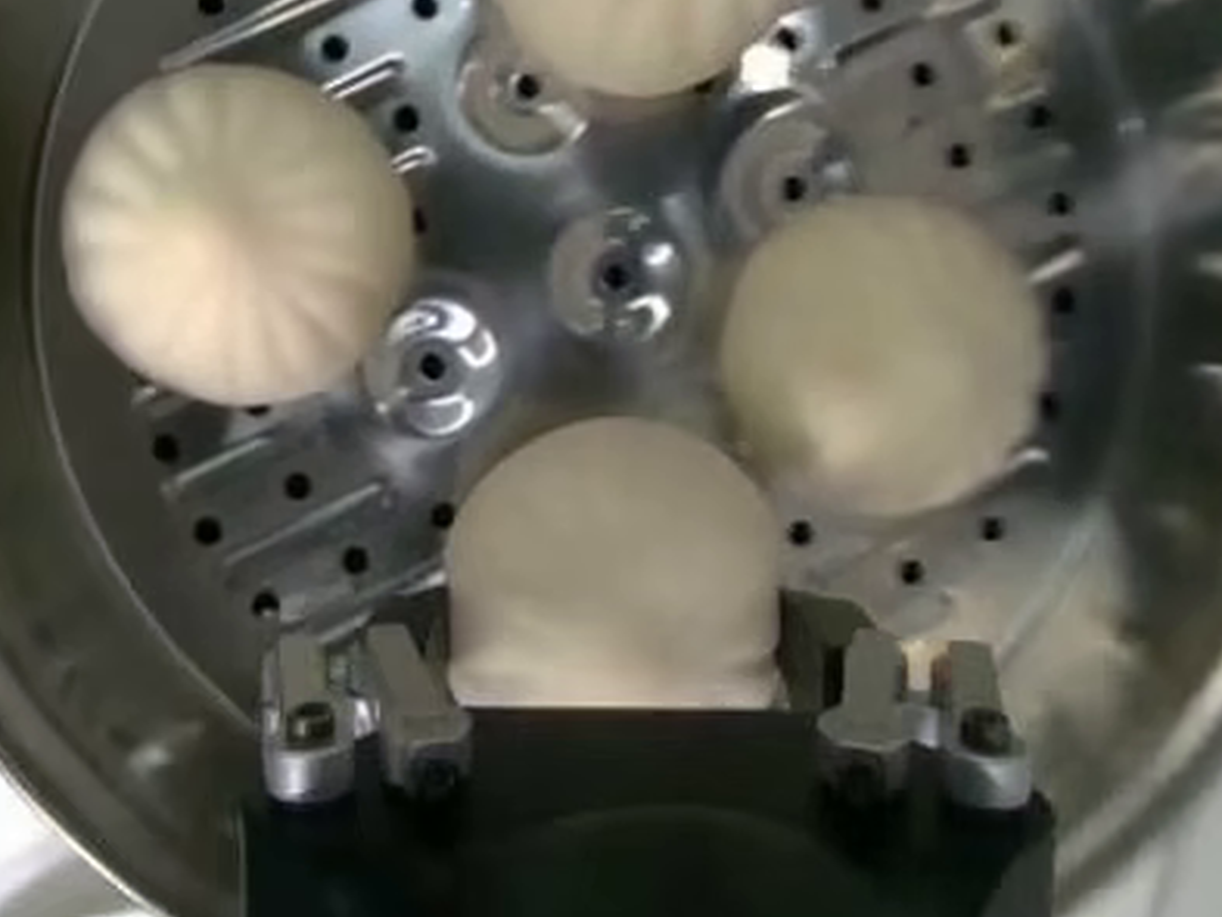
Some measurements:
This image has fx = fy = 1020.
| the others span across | 7 cm |
